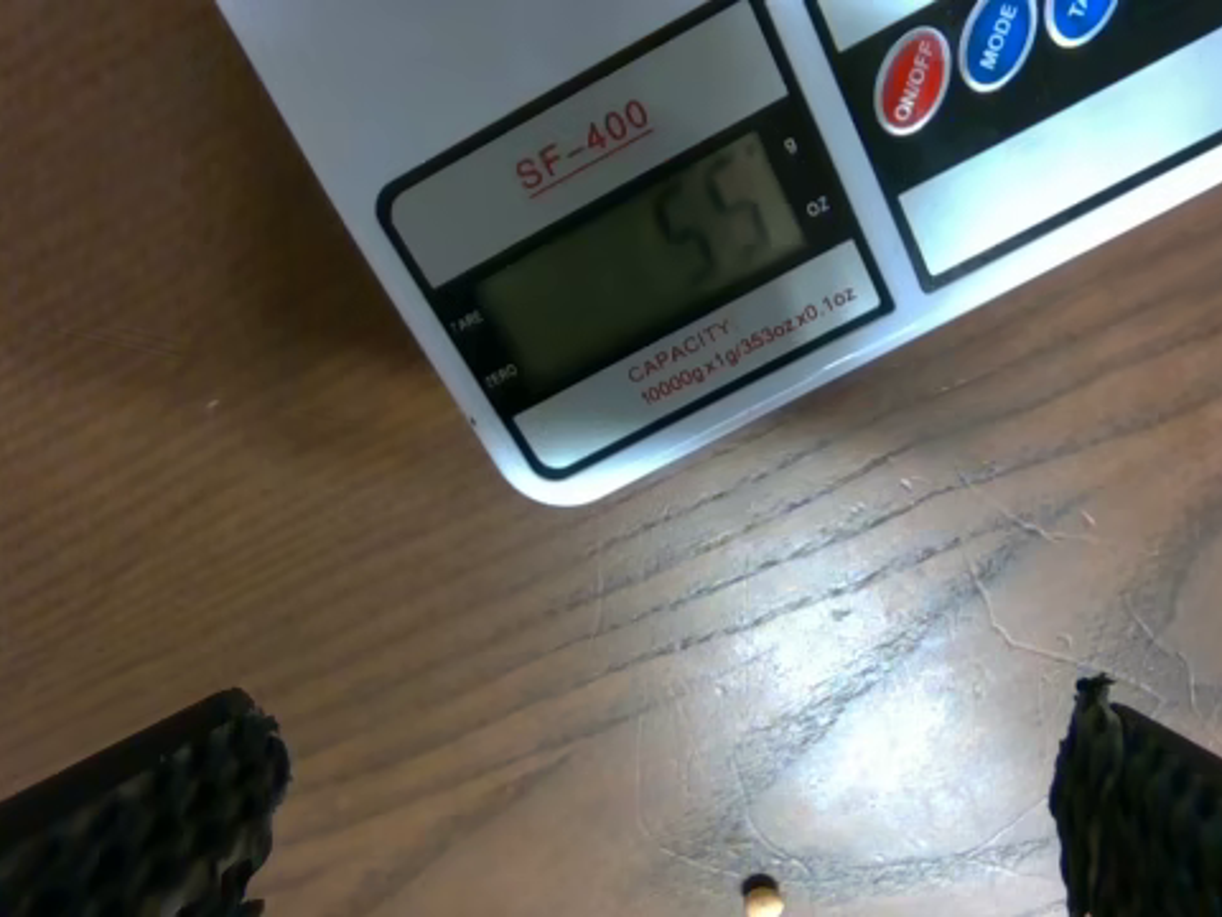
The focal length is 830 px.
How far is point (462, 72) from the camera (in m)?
0.13
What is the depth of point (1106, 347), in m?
0.16
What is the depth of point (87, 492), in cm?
16.5
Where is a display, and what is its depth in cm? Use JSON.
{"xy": [701, 230], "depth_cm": 13.5}
